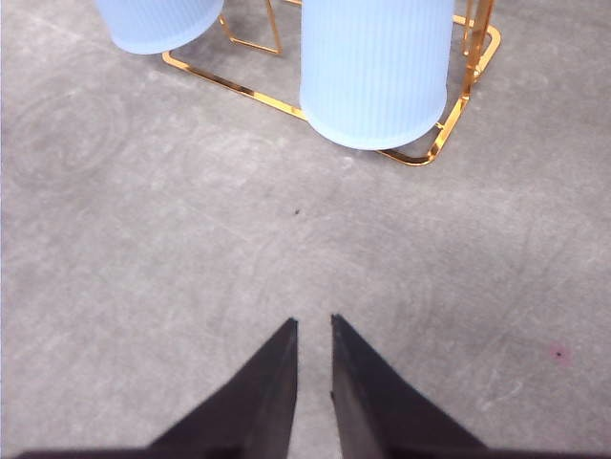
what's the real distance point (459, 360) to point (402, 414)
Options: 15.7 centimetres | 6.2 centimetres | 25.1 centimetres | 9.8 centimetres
15.7 centimetres
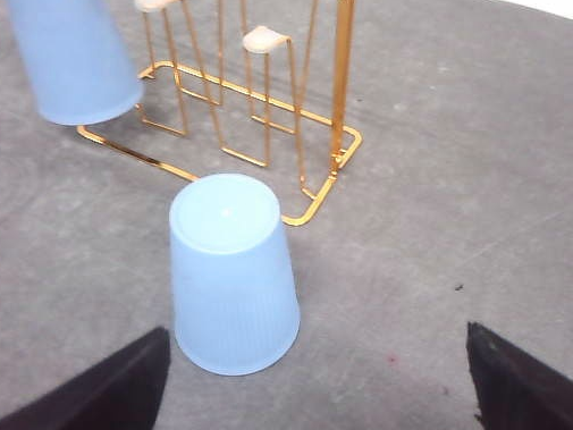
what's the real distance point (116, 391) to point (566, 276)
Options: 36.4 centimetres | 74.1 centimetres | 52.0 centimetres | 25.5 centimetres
36.4 centimetres
